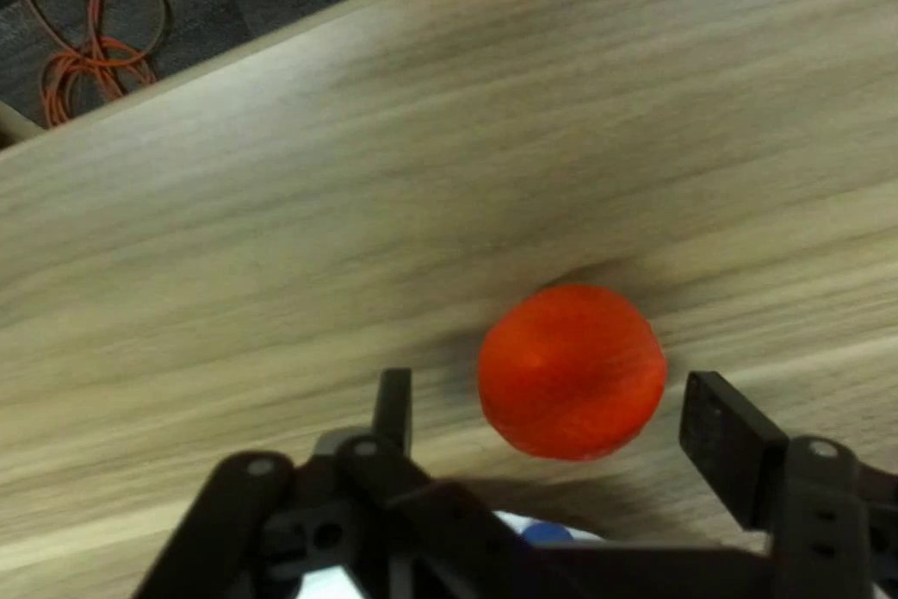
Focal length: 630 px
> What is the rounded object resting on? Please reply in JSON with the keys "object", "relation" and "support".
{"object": "rounded red-orange object", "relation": "on", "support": "wood-grain surface"}
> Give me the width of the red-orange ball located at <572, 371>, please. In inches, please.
1.7 inches
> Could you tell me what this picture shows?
A rounded red-orange object sits on a light wood-grain surface near the black jaws of a gripper, with a looped orange cord on a dark area beyond the edge.
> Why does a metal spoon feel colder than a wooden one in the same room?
Metal conducts heat away from your hand faster than wood does, so it feels colder even at the same temperature.
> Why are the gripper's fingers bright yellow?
They aren't yellow; the gripper's fingers are black.
